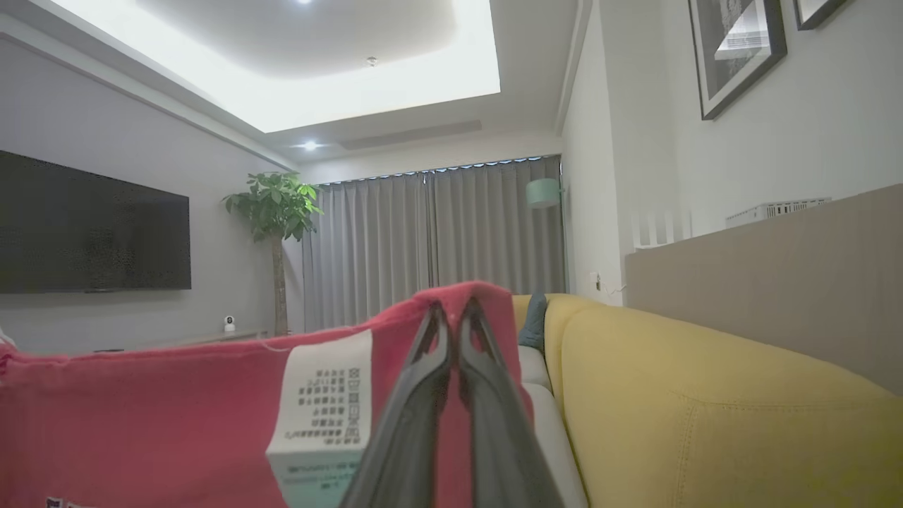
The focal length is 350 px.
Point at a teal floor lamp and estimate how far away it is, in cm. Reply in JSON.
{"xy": [543, 192], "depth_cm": 307.7}
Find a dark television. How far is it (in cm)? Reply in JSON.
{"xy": [92, 226], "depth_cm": 201.7}
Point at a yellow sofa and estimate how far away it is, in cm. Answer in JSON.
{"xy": [705, 409], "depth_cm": 38.6}
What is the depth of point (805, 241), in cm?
53.5
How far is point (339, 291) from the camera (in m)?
4.123
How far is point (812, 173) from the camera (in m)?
0.829
